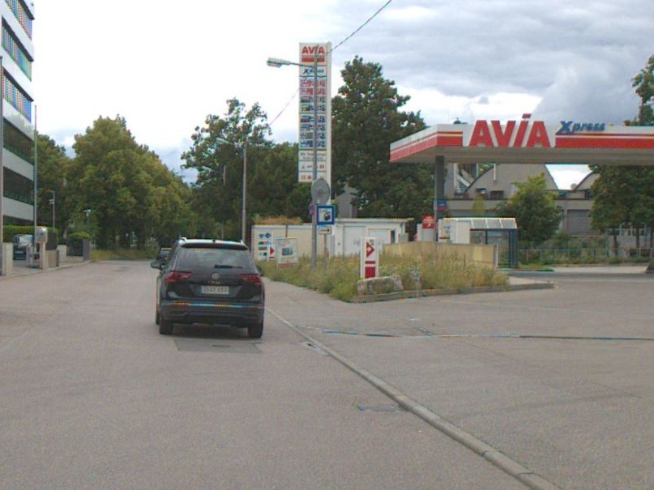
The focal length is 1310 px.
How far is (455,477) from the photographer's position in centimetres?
933

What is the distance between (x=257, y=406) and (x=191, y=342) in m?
7.79

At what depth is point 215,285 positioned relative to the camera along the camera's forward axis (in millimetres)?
21562

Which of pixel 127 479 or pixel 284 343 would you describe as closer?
pixel 127 479

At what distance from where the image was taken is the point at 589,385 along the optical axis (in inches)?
597

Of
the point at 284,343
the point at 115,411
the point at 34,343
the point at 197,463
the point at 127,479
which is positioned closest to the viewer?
the point at 127,479

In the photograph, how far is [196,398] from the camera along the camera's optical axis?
43.8ft

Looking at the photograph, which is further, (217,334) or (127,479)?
(217,334)

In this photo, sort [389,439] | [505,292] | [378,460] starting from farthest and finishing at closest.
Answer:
[505,292] → [389,439] → [378,460]

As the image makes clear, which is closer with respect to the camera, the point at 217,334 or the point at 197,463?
the point at 197,463

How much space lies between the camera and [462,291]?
36452 mm

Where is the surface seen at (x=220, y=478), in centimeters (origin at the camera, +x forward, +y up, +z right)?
(881, -150, -71)

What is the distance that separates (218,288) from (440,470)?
12.3m

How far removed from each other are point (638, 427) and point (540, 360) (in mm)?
6443

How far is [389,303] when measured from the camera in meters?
33.1

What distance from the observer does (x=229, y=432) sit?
11.0 m

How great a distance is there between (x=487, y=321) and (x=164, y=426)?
15792 mm

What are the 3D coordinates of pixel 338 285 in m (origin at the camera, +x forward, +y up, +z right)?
(36.79, -1.09, 0.29)

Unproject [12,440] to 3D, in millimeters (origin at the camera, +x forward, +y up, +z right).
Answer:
(10183, -1475, -2484)

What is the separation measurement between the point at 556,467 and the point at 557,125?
42174 millimetres

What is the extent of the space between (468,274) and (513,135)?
45.1 ft

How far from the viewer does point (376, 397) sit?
14395 mm

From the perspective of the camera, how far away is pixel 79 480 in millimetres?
8495
